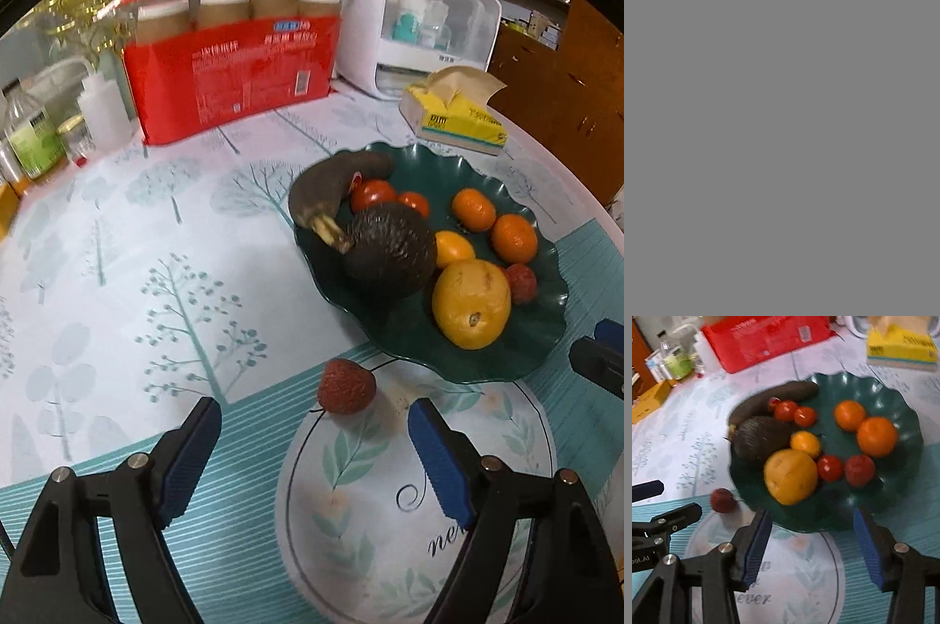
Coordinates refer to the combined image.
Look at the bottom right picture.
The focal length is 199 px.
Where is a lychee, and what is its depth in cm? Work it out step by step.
Pixel: (859, 469)
Edge pixels: (847, 481), (870, 458)
Size in the image = sqrt((870 - 847)^2 + (481 - 458)^2) = 33 px
Actual size: about 3.3 cm
Distance from the camera = focal length * actual size / size in the image = 199 * 3.3 / 33 = 19.9 cm
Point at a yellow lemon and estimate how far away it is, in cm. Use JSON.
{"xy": [790, 476], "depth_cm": 17.7}
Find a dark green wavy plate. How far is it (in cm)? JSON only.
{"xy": [905, 415], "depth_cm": 22.2}
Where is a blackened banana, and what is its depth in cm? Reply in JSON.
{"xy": [776, 394], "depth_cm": 26.8}
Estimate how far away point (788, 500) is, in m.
0.18
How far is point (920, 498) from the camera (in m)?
0.19
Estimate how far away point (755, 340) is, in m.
0.38
